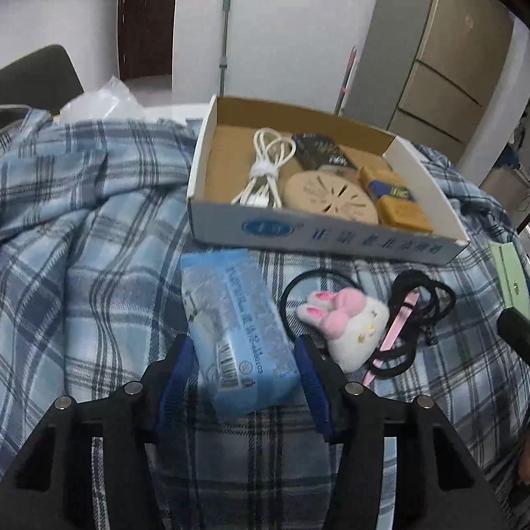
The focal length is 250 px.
How wide must the gripper open to fit around the tissue pack at <240, 326>? Roughly is fine.
4 centimetres
What distance is the tissue pack at <240, 326> from the camera at? Roughly is fine.
11 centimetres
